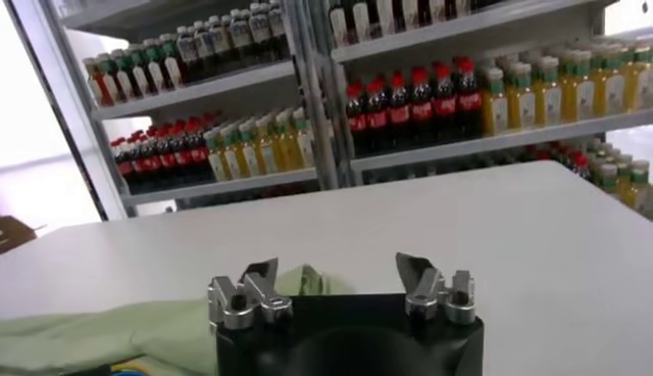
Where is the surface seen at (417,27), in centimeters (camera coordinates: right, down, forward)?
(26.4, -49.7, 101.6)

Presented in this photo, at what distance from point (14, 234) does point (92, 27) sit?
194.8cm

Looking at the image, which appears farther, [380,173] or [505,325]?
[380,173]

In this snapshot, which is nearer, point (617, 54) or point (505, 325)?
point (505, 325)

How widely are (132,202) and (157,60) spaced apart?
0.592 m

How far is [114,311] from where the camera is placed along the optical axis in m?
0.427

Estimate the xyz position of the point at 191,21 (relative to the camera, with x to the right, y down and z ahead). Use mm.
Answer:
(-591, -721, 1427)

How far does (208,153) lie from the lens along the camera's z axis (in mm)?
1271

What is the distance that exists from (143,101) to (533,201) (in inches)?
51.23

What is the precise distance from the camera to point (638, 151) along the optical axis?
4.269 feet

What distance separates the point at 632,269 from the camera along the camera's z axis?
31.8 cm

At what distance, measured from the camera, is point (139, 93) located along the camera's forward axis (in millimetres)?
1293

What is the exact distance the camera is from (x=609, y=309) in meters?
0.282

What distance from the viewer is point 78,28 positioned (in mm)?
1296

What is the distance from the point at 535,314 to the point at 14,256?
99.9 cm

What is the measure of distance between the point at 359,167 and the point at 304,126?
0.776 feet

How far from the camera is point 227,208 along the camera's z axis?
2.423ft

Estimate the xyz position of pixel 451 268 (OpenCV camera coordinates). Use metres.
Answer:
(0.136, 0.085, 0.378)

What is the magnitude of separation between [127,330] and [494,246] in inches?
17.19

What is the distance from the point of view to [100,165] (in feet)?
7.150

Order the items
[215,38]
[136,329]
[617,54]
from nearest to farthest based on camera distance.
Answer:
[136,329] → [617,54] → [215,38]

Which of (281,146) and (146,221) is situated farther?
(281,146)

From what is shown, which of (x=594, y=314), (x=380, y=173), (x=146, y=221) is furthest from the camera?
(x=380, y=173)
